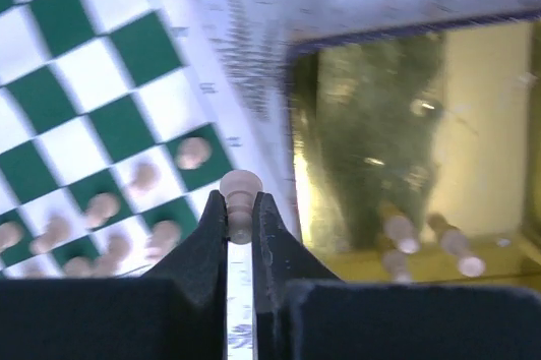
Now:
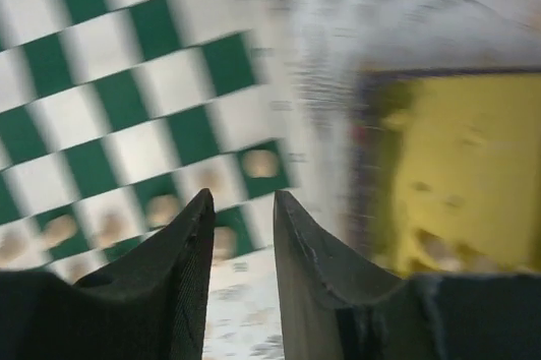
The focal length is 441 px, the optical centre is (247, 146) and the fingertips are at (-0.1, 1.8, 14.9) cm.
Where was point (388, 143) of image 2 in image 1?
[323, 118]
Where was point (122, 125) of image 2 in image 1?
[46, 126]
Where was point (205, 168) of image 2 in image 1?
[139, 162]
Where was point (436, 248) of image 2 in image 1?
[398, 228]
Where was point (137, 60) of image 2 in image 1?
[48, 56]
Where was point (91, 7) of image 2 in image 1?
out of view
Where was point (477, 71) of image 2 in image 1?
[416, 27]
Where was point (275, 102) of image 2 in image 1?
[200, 84]
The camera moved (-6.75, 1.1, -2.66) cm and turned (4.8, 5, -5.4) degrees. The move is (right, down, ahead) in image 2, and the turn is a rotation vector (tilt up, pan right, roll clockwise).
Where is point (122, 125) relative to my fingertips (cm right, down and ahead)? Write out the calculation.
Same point in image 1: (46, 126)
Lens distortion: small
Corrected for the turn = (46, 126) rotated by (-4.8, -5, 5.4) degrees = (-1, 141)
Shift in x = -1 - 122 = -123 px
Pixels from centre = -1 - 247 = -248 px
Depth = (focal length × move right - pixels from centre × move ahead) / shift = (441 × (-6.75) - (-248) × (-2.66)) / (-123) = (-2976.75 - 659.68) / (-123) = -3636.43 / (-123) = 29.6 cm
Right of the camera = (x - centre x) × depth / focal length = (122 - 247) × 29.6 / 441 = -8.4 cm
Down from the camera = (y - centre y) × depth / focal length = (125 - 146) × 29.6 / 441 = -1.4 cm
From the fingertips = (right, down, depth) - fingertips = (-8.4, -1.4, 29.6) - (-0.1, 1.8, 14.9) = (-8.3, -3.2, 14.7) cm
Between the fingers? no
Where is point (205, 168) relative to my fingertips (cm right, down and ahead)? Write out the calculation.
Same point in image 1: (139, 162)
Lens distortion: small
Corrected for the turn = (139, 162) rotated by (-4.8, -5, 5.4) degrees = (94, 188)
Shift in x = 94 - 205 = -111 px
Pixels from centre = 94 - 247 = -153 px
Depth = (focal length × move right - pixels from centre × move ahead) / shift = (441 × (-6.75) - (-153) × (-2.66)) / (-111) = (-2976.75 - 406.98) / (-111) = -3383.73 / (-111) = 30.5 cm
Right of the camera = (x - centre x) × depth / focal length = (205 - 247) × 30.5 / 441 = -2.9 cm
Down from the camera = (y - centre y) × depth / focal length = (168 - 146) × 30.5 / 441 = 1.5 cm
From the fingertips = (right, down, depth) - fingertips = (-2.9, 1.5, 30.5) - (-0.1, 1.8, 14.9) = (-2.8, -0.3, 15.6) cm
Between the fingers? no
